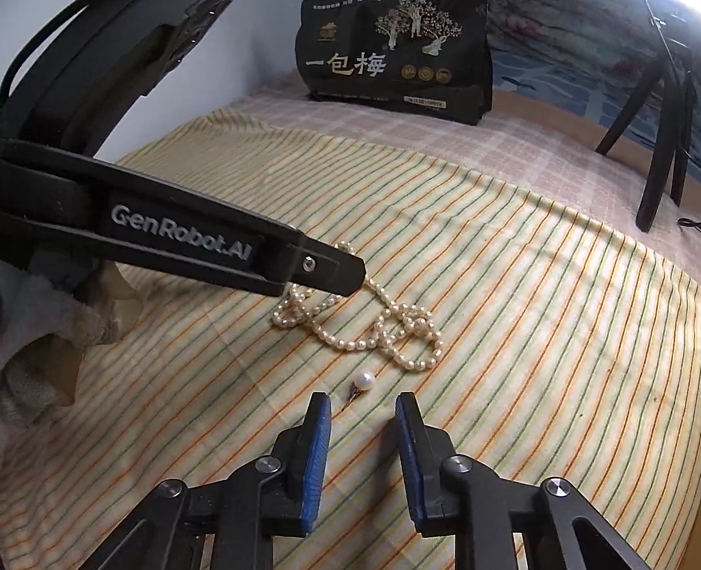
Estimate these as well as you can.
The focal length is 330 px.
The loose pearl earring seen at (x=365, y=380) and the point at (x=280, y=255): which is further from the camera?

The loose pearl earring seen at (x=365, y=380).

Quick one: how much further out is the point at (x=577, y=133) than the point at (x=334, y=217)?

3.1 inches.

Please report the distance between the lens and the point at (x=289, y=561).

3.5 inches.

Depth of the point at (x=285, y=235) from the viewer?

3.1 inches.

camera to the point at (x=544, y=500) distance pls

2.1 inches.

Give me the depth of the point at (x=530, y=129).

11.4 inches.

